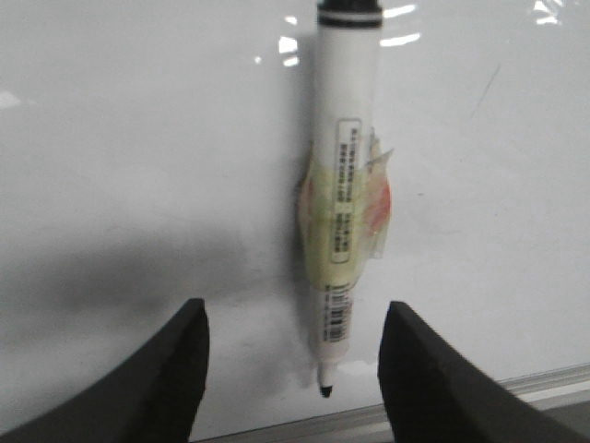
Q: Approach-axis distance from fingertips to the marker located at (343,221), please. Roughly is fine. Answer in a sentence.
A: Only counting the approach direction, the marker located at (343,221) is forward of the fingertip plane by 2 centimeters.
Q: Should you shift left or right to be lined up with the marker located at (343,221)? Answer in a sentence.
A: In the photo, the marker located at (343,221) is found to the right of the gripper.
